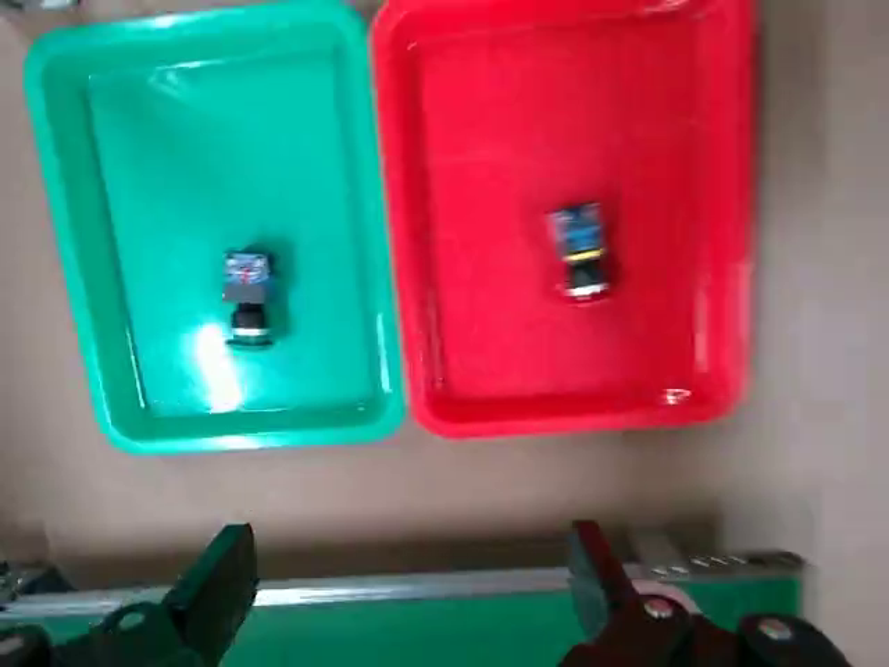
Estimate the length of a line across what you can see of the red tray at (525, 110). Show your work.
Actual size ≈ 26.0 cm
Edges: (391, 218), (749, 218)
Size in pixels = 749 - 391 = 358 px
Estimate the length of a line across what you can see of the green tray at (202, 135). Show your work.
Actual size ≈ 25.6 cm
Edges: (61, 249), (382, 215)
Size in pixels = √((382 - 61)² + (249 - 215)²) = 323 px
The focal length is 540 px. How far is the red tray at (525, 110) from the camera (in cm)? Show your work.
Depth = focal length · actual size / size in pixels = 540 · 26.0 / 358 = 39.2 cm
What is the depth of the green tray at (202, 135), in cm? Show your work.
Depth = focal length · actual size / size in pixels = 540 · 25.6 / 323 = 42.8 cm
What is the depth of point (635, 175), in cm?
41.1
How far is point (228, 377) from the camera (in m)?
0.463
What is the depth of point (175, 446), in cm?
44.7
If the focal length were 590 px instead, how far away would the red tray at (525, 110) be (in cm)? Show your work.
Depth = focal length · actual size / size in pixels = 590 · 26.0 / 358 = 42.8 cm
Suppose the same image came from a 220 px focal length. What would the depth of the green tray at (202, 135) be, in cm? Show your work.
Depth = focal length · actual size / size in pixels = 220 · 25.6 / 323 = 17.4 cm
